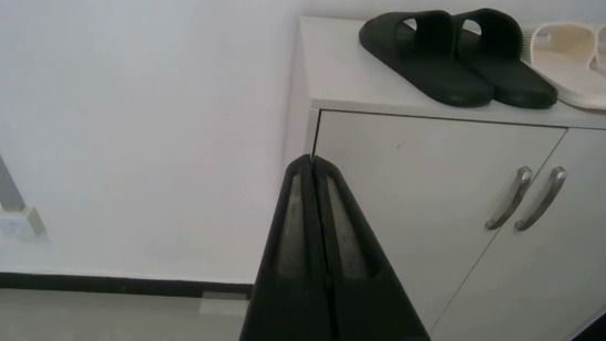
Input: Give a pixel on a cabinet, and its distance along the optical axis in inches.
Output: column 428, row 190, 17.6 inches
